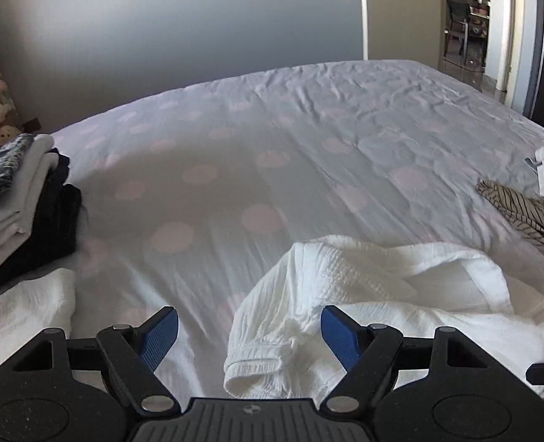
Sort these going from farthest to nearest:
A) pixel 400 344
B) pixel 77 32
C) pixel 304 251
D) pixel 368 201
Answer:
pixel 77 32 → pixel 368 201 → pixel 304 251 → pixel 400 344

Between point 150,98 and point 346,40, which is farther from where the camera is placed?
point 346,40

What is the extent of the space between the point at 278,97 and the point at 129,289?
0.71 metres

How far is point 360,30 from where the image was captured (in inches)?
68.80

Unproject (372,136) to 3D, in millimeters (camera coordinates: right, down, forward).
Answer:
(233, -194, 682)

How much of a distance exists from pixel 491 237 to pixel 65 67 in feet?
6.91

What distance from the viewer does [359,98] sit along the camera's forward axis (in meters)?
0.85

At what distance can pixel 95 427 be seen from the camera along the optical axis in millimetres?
45

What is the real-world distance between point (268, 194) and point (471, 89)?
100.3cm

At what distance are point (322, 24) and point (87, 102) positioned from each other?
1.55 m

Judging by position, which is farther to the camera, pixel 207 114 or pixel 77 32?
pixel 77 32

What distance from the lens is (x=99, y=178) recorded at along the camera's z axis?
0.65 m

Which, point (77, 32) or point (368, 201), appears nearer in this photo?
point (368, 201)

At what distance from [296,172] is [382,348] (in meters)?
0.52

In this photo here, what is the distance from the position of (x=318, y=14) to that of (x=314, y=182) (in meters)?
1.65

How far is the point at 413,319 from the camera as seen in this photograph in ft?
0.95

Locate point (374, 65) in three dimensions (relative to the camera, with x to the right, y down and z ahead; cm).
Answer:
(43.4, -64.5, 114.8)

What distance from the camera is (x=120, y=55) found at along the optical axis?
151.2 cm

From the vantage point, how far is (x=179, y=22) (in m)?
1.51

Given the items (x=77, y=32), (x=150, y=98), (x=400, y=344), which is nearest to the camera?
(x=400, y=344)

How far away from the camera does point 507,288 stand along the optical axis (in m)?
0.30

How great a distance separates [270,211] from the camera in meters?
0.52

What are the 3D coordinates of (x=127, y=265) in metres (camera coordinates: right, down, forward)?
(-0.222, 0.068, 0.446)
